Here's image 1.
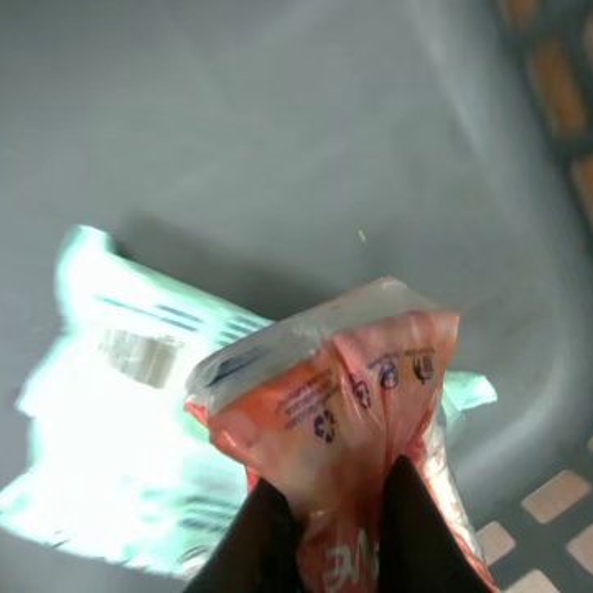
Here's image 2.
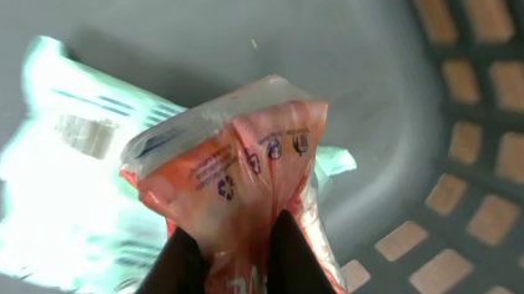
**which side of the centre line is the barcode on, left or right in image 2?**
Left

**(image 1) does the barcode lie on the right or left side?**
Left

